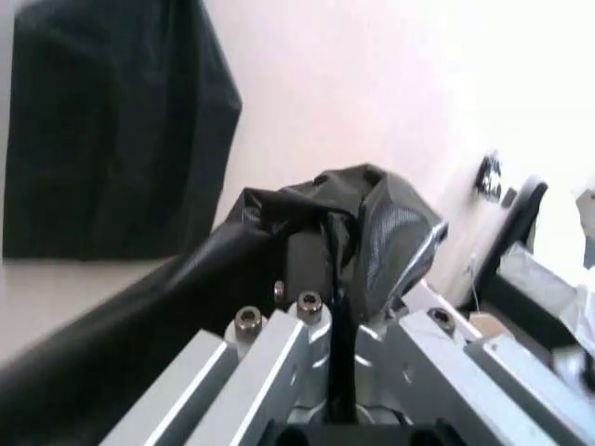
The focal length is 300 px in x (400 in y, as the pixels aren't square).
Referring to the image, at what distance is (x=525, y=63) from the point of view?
1182 millimetres

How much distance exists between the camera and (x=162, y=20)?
1.298 feet

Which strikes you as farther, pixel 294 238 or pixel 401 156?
pixel 401 156

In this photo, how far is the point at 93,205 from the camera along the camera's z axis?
0.425m

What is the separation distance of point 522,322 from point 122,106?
2.360m

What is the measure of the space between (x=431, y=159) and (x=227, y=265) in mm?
1065

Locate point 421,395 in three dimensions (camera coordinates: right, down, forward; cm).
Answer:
(3.1, 3.2, 7.5)

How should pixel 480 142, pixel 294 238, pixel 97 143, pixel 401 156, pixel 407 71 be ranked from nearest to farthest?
pixel 294 238 → pixel 97 143 → pixel 407 71 → pixel 401 156 → pixel 480 142

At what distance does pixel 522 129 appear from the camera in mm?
1462

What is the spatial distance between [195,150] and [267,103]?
6.30 inches

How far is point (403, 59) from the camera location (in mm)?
760

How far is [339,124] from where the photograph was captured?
2.346 feet

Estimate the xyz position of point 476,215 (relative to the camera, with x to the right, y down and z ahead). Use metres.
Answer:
(0.946, -0.038, 1.571)

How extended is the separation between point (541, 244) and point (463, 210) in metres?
0.948

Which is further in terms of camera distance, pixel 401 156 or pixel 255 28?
pixel 401 156

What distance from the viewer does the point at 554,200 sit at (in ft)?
6.481

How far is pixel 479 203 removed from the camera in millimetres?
1512

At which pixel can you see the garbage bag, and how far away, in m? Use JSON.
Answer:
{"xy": [381, 217], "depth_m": 0.107}
